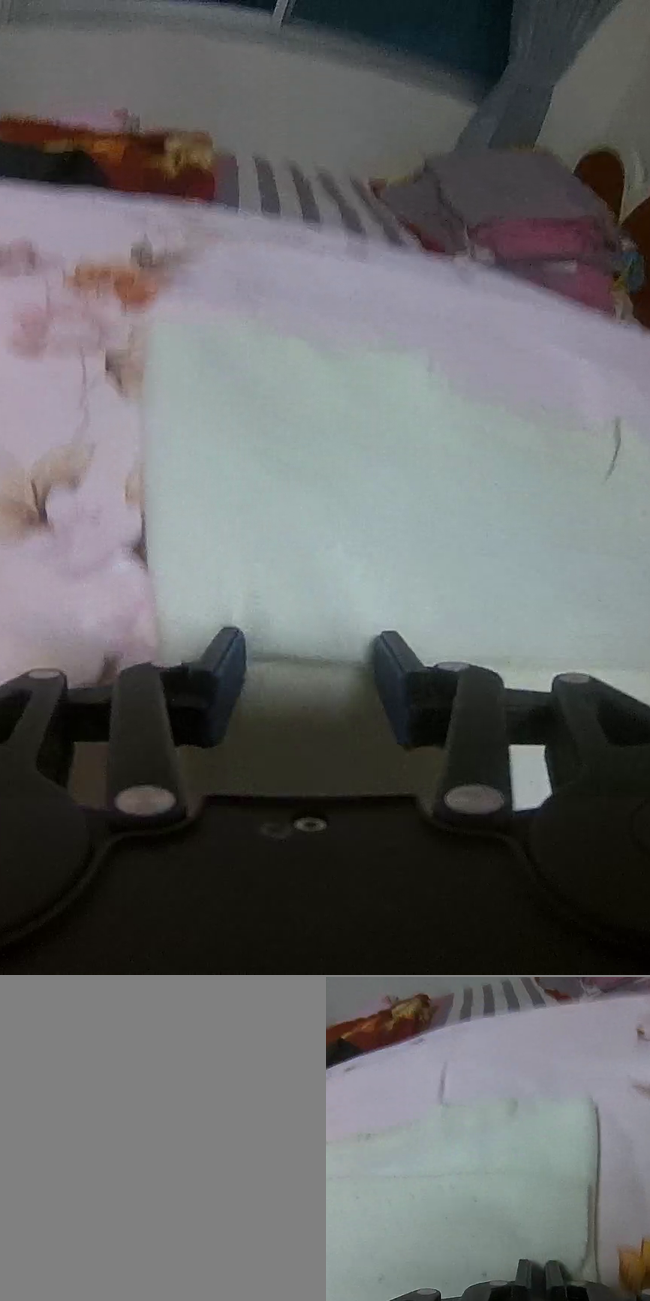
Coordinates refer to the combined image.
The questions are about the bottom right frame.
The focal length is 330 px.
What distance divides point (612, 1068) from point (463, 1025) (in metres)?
0.231

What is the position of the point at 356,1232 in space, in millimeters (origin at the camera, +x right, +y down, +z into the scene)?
(-91, 59, 201)

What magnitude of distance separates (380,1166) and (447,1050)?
0.603 feet

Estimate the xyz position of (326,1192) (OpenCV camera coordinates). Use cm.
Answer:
(-13.3, 3.8, 24.0)

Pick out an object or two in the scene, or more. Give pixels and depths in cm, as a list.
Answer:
- garment (408, 1216): 19.8 cm

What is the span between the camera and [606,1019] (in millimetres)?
359

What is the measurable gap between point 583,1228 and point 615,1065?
0.183 m

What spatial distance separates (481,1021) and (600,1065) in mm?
199

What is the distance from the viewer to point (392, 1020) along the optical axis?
1.141m

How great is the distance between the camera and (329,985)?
5.263 feet

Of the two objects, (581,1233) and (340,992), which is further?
(340,992)

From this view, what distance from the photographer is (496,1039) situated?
36.9 cm

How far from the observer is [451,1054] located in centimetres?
36.7

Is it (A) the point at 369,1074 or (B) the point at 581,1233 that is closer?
(B) the point at 581,1233

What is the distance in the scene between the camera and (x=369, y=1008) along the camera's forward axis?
5.620 feet

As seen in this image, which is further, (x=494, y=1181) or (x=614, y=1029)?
(x=614, y=1029)

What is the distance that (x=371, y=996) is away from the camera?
5.505ft

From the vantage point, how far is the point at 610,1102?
24.6cm
